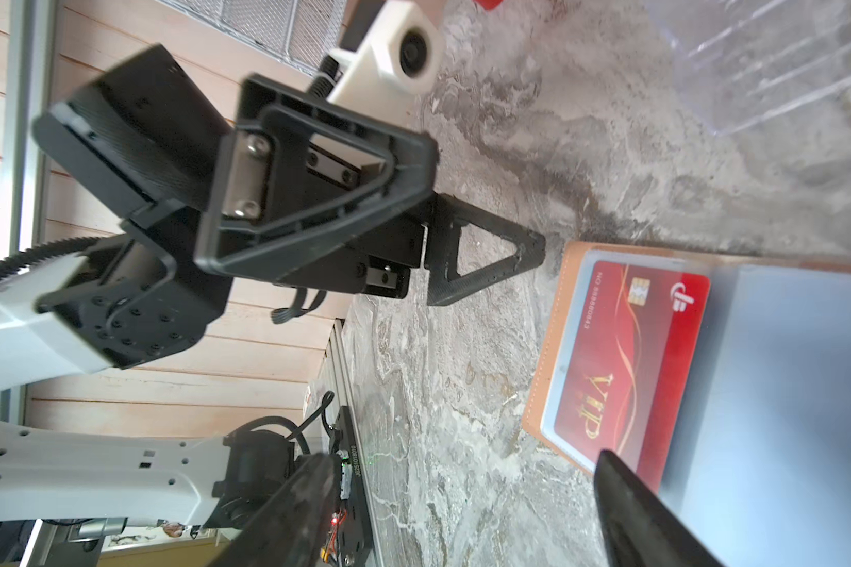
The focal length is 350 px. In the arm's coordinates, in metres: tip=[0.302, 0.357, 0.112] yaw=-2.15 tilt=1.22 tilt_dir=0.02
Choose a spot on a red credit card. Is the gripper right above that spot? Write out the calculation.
Red credit card: pixel (644, 306)
Spot straight below the gripper: (650, 464)
Error right in the image ~ 0.012 m
Error up in the image ~ 0.059 m
Image right, in the arm's axes = (cos(yaw), sin(yaw)) = (cos(-2.15), sin(-2.15)) = (-0.547, -0.837)
Image up, in the arm's axes = (-sin(yaw), cos(yaw)) = (0.837, -0.547)
Move = error right * image right + error up * image up = 0.012 * (-0.547, -0.837) + 0.059 * (0.837, -0.547) = (0.043, -0.042) m
Target = tip + move = (0.302, 0.357) + (0.043, -0.042) = (0.345, 0.315) m
Length of the move = sqrt(0.043**2 + (-0.042)**2) = 0.060 m
Lined up (within 0.02 m)? 0.060 >= 0.02, so no
